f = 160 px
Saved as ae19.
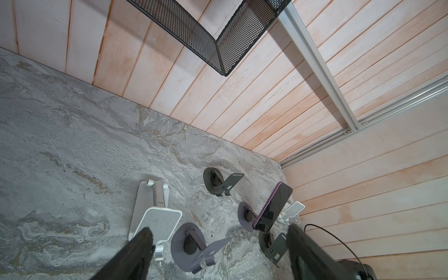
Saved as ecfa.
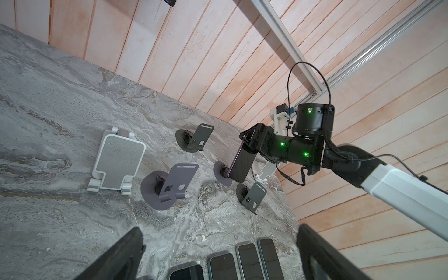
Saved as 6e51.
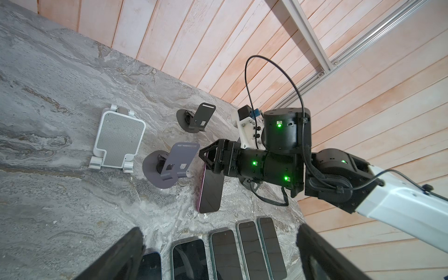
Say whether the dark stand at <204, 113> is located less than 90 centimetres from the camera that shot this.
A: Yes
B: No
A
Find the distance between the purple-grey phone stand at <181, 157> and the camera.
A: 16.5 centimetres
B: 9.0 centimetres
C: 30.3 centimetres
C
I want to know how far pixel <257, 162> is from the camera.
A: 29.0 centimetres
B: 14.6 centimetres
A
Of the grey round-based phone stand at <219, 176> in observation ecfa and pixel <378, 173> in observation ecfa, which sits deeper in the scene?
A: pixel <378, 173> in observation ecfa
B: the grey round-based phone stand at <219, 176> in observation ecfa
B
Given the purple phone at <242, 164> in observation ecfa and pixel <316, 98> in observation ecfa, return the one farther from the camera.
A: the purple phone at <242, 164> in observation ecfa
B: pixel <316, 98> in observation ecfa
B
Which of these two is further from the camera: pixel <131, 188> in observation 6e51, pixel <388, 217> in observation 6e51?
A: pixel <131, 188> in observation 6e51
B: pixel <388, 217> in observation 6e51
A
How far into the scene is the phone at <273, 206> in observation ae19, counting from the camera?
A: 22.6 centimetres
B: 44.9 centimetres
B
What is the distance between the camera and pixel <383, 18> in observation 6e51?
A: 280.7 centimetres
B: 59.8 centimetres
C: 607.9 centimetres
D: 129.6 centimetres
B
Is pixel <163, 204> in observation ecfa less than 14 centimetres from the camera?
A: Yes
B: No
B
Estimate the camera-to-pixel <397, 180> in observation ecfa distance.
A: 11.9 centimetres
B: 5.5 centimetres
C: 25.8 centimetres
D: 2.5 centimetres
C
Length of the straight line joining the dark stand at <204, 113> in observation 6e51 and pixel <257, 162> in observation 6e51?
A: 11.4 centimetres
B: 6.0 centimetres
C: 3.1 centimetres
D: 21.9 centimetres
D
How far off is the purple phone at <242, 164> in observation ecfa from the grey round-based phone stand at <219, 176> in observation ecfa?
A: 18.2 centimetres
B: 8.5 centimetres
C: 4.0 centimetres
B
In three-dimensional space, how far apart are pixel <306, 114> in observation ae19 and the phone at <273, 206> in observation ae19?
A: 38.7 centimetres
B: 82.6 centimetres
A
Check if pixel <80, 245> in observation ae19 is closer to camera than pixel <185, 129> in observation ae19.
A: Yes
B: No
A
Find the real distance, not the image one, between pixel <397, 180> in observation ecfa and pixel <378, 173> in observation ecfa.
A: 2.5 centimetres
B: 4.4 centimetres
A
